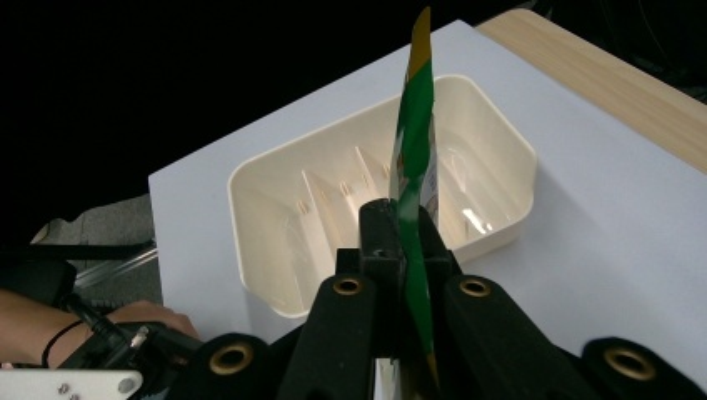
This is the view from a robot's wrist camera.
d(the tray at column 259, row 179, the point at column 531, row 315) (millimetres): 262
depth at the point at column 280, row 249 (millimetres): 360
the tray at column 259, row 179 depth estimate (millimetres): 346
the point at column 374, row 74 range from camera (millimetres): 503
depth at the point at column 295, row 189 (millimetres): 372
